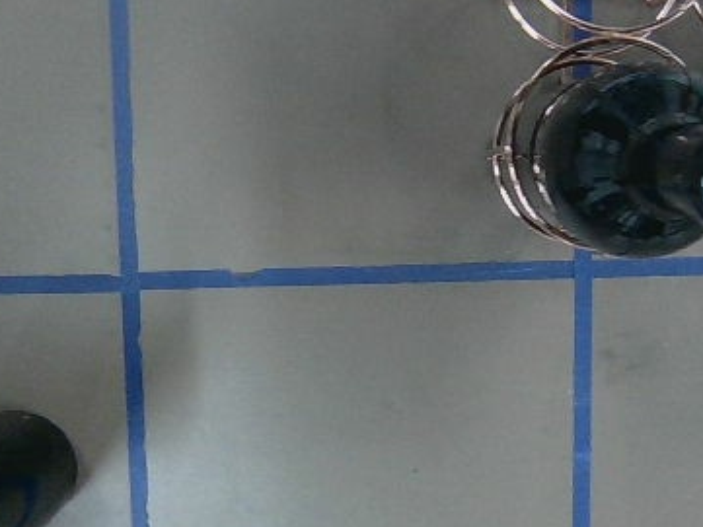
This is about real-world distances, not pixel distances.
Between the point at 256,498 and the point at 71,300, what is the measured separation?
148 millimetres

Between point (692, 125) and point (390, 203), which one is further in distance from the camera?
point (390, 203)

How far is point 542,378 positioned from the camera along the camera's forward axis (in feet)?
1.596

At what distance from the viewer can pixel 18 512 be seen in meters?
0.431

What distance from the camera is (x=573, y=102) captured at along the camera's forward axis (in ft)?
1.060

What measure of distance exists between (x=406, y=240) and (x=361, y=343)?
6.1 cm

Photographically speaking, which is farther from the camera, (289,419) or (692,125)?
(289,419)

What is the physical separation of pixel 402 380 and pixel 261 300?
8.8cm

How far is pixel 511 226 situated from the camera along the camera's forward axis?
481 mm

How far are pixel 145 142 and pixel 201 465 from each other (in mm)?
179

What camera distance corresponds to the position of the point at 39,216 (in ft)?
1.633

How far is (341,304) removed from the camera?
491mm

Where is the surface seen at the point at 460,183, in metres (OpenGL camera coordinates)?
(0.059, 0.043, -0.481)

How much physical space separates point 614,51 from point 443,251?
0.139 meters

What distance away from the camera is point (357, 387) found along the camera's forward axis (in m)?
0.494

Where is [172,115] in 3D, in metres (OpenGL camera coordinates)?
(-0.095, 0.078, -0.489)

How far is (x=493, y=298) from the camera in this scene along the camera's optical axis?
48.5 centimetres

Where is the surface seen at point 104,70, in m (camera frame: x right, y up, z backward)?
(-0.130, 0.102, -0.489)

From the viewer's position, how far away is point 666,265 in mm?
478

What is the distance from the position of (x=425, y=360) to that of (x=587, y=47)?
0.186 metres
